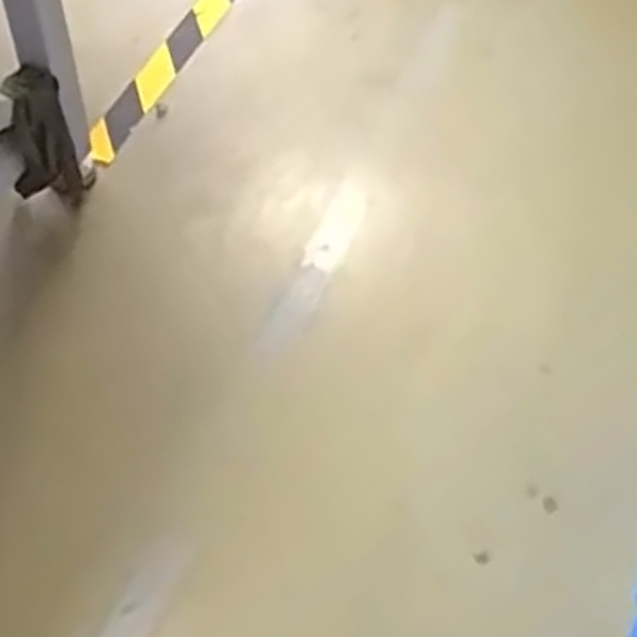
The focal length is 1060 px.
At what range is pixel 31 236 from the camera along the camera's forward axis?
1.110 metres

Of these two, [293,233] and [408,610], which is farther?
[293,233]

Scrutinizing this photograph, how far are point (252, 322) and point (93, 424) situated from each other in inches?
7.36

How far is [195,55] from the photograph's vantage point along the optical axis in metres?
1.268

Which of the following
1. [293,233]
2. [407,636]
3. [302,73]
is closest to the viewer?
[407,636]

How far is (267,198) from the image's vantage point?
1.150 m

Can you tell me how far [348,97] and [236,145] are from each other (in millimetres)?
149

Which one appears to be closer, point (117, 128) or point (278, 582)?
point (278, 582)

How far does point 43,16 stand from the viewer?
38.73 inches

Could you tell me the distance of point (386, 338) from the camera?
3.489 feet

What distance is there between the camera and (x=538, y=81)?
1.304 metres

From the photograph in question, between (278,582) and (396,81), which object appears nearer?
(278,582)

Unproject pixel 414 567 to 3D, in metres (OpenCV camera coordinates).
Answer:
(0.078, 0.206, 0.936)

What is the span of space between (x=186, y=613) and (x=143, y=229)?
398mm

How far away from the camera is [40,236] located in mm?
1113

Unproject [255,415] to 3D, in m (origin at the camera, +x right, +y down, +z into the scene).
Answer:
(-0.059, 0.089, 0.999)

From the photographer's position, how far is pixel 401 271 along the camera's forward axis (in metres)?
1.115

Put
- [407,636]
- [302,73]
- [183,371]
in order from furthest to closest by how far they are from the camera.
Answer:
[302,73] > [183,371] > [407,636]

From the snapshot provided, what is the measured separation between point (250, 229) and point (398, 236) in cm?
15.7

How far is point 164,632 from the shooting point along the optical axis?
903 millimetres

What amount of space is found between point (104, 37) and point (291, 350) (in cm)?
48.1

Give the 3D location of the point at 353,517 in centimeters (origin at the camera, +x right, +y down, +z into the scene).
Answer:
(2.9, 17.0, 95.7)

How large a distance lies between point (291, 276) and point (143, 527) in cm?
30.1
